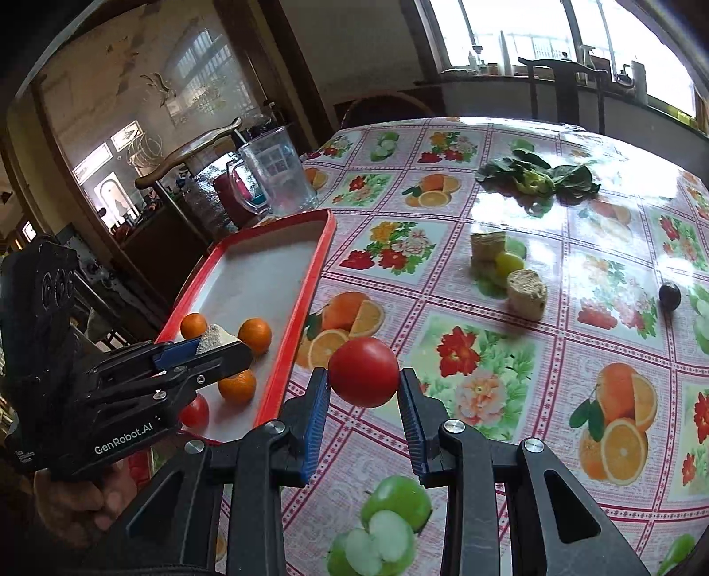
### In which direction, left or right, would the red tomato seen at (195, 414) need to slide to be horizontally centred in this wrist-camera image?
right

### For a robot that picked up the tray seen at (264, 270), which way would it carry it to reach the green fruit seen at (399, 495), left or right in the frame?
right

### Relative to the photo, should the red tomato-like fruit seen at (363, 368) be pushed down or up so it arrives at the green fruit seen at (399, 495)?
down

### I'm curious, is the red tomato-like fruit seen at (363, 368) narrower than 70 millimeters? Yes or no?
yes

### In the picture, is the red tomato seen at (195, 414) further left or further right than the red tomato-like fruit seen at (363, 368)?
left

